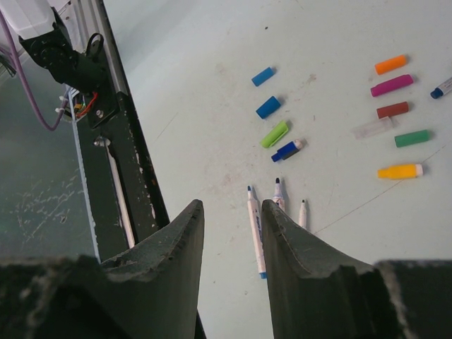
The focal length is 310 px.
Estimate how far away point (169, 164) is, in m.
0.46
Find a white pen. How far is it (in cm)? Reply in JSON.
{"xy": [252, 203], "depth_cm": 37.7}
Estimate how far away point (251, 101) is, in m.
0.42
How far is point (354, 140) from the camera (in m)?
0.35
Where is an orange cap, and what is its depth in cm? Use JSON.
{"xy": [392, 63], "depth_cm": 34.1}
